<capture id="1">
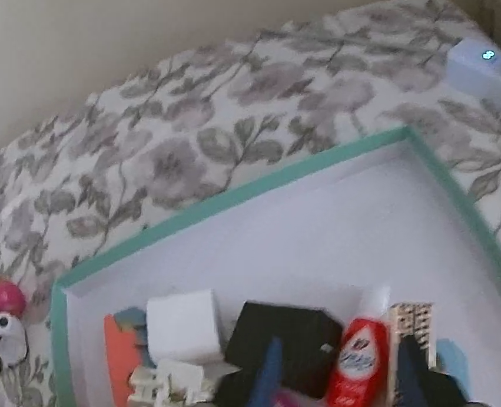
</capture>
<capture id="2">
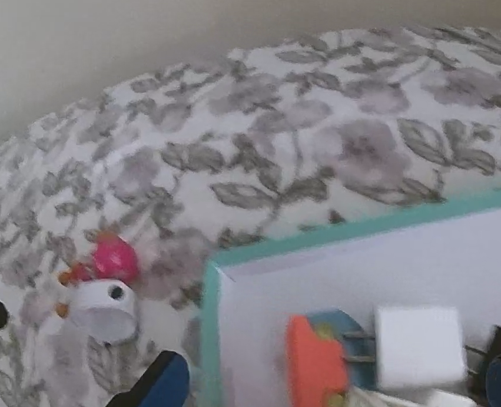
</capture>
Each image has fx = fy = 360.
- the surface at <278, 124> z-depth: 12.3 inches
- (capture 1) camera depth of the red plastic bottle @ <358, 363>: 6.3 inches
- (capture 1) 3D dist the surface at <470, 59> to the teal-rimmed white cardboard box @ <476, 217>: 6.5 inches
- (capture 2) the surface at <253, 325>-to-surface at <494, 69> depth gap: 2.6 inches
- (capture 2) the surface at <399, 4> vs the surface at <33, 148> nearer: the surface at <399, 4>
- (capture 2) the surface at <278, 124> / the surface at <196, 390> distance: 8.7 inches
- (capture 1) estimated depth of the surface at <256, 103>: 13.0 inches
